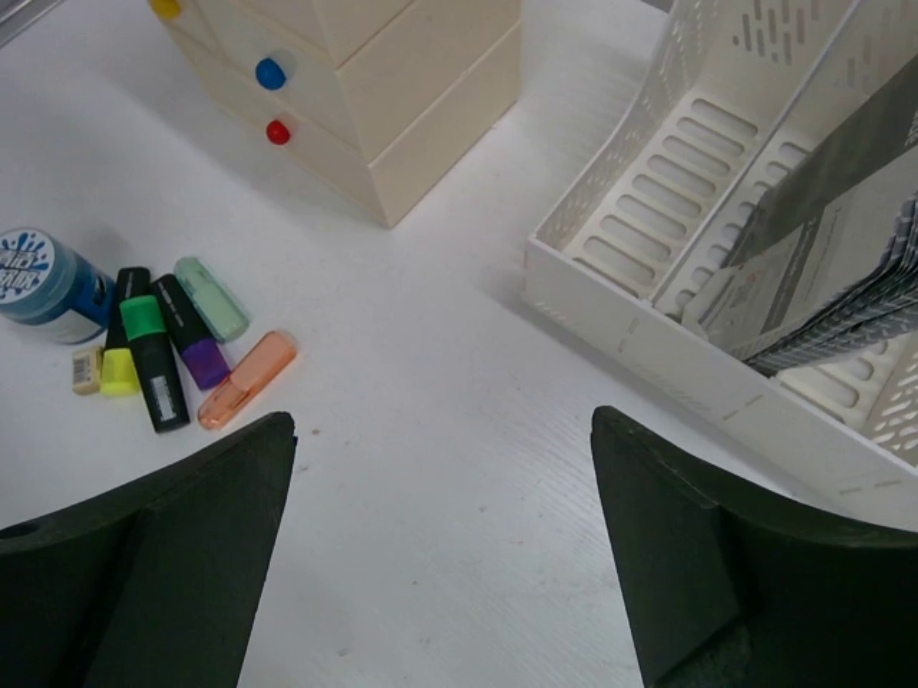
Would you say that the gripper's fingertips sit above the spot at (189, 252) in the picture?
no
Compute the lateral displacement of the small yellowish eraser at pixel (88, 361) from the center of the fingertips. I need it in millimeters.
left by 274 mm
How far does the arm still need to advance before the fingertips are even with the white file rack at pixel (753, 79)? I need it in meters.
approx. 0.363 m
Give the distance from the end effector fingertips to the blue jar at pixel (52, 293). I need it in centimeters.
approx. 37.3 cm
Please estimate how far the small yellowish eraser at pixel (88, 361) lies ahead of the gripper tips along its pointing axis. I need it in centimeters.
approx. 18.3 cm
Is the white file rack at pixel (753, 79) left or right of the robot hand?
right
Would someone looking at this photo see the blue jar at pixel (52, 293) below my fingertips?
no
